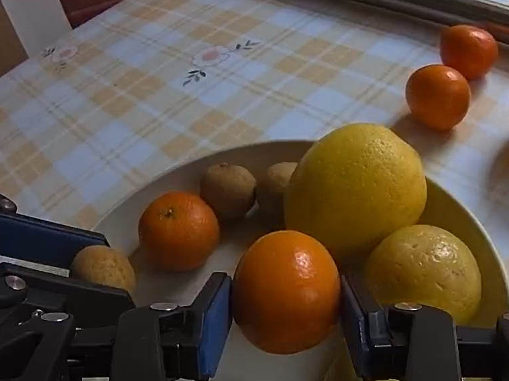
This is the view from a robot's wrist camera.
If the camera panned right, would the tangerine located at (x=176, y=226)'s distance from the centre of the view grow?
Yes
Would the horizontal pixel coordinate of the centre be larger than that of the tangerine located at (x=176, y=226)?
Yes
